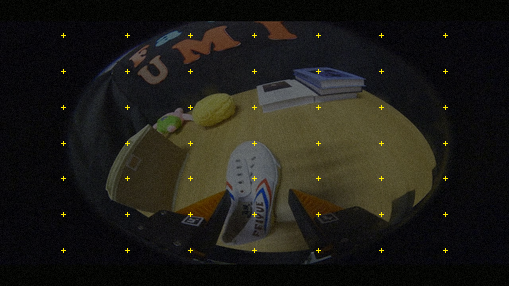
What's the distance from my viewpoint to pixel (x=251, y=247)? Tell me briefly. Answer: 136 millimeters, roughly.
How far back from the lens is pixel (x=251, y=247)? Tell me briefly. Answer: I'd estimate 136 millimeters.
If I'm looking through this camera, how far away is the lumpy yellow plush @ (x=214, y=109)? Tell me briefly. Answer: Looks like 276 millimeters.
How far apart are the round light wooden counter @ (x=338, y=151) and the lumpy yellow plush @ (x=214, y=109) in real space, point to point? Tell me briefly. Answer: Approximately 274 millimeters.
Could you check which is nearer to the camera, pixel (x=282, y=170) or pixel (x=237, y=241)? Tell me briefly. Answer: Pixel (x=237, y=241) is closer to the camera.
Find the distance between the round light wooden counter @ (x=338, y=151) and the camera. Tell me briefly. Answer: It's 160 millimeters away.
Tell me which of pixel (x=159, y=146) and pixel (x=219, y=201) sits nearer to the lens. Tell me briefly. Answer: Pixel (x=219, y=201), by the look of it.
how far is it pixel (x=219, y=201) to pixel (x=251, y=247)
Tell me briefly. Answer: Looks like 83 millimeters.
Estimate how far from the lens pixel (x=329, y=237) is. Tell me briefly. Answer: I'd estimate 51 millimeters.
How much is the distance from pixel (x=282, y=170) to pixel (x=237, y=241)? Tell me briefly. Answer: The distance is about 118 millimeters.
